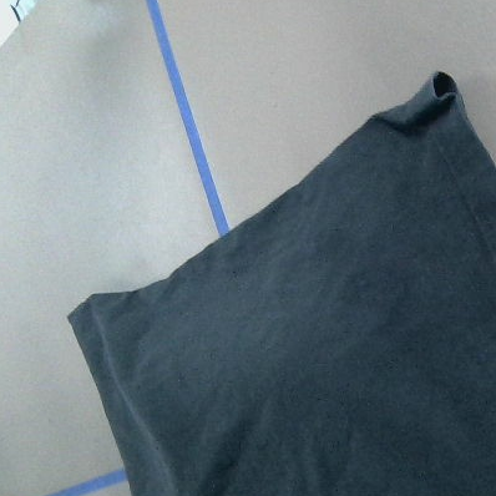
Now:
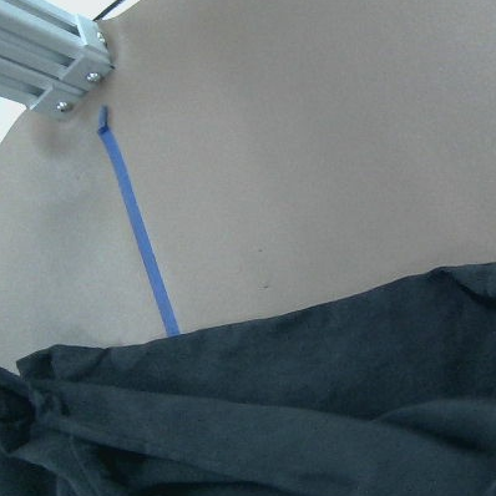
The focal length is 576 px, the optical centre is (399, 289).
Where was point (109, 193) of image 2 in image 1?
[143, 30]
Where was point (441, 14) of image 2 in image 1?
out of view
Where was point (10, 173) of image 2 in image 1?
[58, 16]
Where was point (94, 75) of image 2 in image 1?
out of view
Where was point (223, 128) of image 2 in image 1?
out of view
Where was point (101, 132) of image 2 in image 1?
out of view
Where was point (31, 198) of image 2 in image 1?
[76, 38]
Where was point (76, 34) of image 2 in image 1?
out of view
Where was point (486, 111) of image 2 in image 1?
out of view
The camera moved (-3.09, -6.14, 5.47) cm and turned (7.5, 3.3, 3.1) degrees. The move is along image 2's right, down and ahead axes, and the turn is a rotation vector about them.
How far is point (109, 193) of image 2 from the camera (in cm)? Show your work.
Same point in image 1: (143, 30)
Lens distortion: small
Without the rotation = (143, 30) rotated by (-7.5, -3.3, -3.1) degrees = (104, 125)
Disparity in y = 125 - 193 = -68 px
Pixels from centre = 125 - 289 = -164 px
Depth = (focal length · move down - pixels from centre · move ahead) / disparity = (576 · (-6.14) - (-164) · 5.47) / (-68) = (-3536.64 - (-897.08)) / (-68) = -2639.56 / (-68) = 38.8 cm
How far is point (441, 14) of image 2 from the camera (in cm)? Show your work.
Same point in image 1: out of view, so can't triangulate
Depth by eye ≈ 28.3 cm
